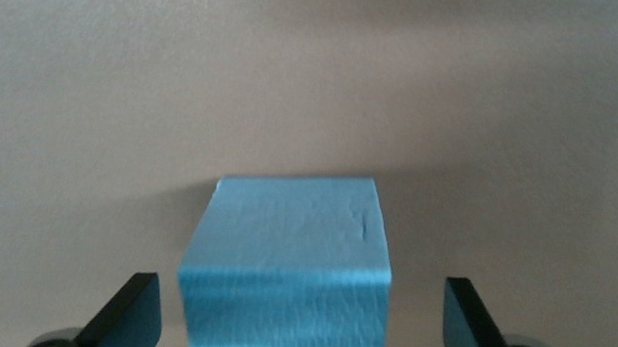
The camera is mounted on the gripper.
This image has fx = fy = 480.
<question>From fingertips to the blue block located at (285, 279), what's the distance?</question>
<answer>4.6 centimetres</answer>
